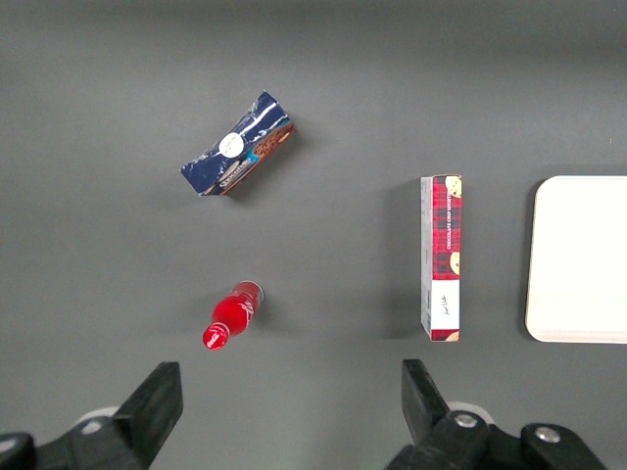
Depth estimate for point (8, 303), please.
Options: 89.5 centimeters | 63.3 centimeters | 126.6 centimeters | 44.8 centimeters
63.3 centimeters

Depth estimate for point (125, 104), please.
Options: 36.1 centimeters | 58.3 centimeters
58.3 centimeters

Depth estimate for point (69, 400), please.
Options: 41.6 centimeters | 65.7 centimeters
65.7 centimeters

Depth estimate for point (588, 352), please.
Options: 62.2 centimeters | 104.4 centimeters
62.2 centimeters

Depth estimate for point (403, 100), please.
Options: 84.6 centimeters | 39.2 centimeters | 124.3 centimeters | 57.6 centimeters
57.6 centimeters

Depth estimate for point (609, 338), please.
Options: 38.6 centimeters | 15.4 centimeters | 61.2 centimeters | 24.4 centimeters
61.2 centimeters

